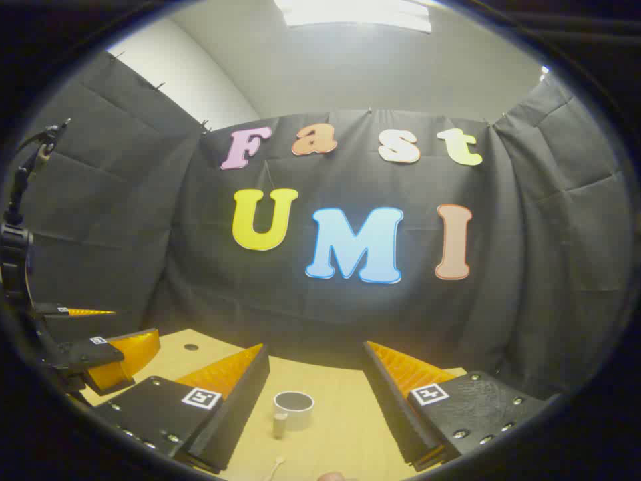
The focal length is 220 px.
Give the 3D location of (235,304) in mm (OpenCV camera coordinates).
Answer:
(-370, 317, 846)

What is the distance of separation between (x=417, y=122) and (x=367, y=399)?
4.821 ft

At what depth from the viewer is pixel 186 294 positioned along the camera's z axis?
2.893 ft

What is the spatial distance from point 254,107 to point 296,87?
691 mm

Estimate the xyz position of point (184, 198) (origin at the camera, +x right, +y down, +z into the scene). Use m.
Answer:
(-0.827, -0.301, 1.104)

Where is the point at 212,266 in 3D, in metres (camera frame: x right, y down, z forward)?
(-0.505, 0.138, 0.911)

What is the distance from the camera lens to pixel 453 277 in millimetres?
666

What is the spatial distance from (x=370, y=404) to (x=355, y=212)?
0.769m

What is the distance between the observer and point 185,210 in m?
1.062

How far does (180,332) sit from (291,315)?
467mm

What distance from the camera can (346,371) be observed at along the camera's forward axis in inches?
23.20

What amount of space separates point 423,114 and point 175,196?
1625 millimetres

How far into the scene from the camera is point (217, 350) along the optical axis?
59.0 cm

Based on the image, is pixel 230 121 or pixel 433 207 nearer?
pixel 433 207

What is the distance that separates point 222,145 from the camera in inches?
47.61

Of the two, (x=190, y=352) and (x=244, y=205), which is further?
(x=244, y=205)

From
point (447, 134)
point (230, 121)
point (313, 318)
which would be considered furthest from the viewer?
point (230, 121)

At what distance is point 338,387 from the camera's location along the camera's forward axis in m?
0.475

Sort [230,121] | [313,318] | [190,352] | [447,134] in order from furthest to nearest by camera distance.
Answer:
[230,121] > [447,134] > [313,318] > [190,352]

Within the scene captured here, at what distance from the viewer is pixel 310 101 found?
7.004 ft

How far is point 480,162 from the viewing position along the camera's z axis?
823mm

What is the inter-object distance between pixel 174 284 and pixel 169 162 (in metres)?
0.802

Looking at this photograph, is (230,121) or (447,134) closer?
(447,134)
